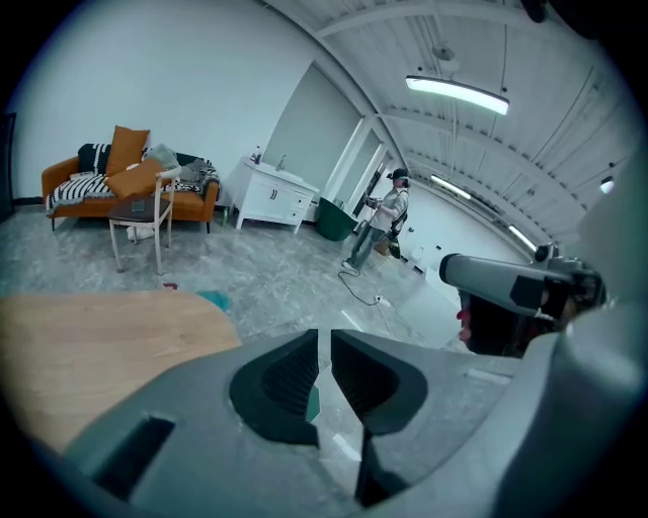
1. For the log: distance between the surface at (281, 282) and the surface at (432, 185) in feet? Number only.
18.1
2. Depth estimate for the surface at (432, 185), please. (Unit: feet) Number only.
13.8
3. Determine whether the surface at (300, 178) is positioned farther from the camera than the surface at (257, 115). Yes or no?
Yes
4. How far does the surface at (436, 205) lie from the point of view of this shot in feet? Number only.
14.0
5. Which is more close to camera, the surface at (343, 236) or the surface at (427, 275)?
surface at (427, 275)
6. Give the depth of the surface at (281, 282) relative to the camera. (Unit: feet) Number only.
4.4
